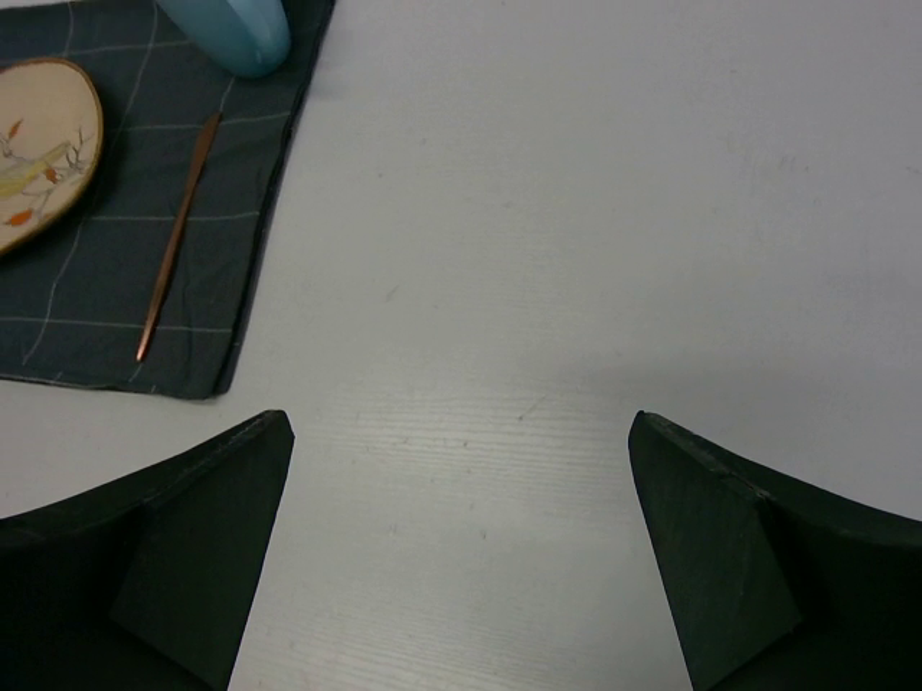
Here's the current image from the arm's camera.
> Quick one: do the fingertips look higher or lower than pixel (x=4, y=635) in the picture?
higher
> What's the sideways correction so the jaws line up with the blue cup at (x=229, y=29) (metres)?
0.167 m left
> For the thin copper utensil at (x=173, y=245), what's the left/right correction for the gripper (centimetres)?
21.2 cm left
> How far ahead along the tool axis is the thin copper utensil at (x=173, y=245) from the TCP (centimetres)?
24.8 cm
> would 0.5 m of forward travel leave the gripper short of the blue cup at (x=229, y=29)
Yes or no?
no
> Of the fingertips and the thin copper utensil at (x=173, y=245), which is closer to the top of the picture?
the thin copper utensil at (x=173, y=245)
